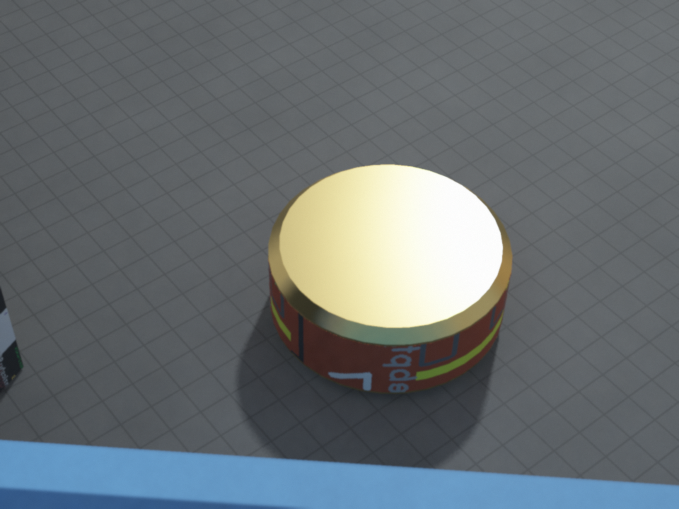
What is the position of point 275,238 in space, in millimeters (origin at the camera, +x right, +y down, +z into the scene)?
(-22, -6, 416)

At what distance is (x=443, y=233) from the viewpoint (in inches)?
16.41

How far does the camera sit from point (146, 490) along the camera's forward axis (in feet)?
0.62

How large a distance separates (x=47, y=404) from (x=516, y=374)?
16.2 centimetres

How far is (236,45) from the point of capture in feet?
1.78

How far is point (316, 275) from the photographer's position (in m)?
0.40

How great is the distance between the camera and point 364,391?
1.340 ft

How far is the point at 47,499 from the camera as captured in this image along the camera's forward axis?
19.2 cm

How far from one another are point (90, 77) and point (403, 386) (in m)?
0.22

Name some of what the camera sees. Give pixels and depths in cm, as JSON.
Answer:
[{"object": "can", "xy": [388, 278], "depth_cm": 40.2}]

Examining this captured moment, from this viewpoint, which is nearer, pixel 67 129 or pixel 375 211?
pixel 375 211

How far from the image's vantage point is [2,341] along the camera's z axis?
0.40 m

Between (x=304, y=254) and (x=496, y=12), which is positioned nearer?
(x=304, y=254)

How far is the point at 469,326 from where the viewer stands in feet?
1.29

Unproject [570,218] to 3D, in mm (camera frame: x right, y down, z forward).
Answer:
(91, -14, 472)

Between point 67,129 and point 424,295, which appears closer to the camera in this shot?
point 424,295

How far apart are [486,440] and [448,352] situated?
3.2cm

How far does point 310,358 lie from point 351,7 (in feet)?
0.71
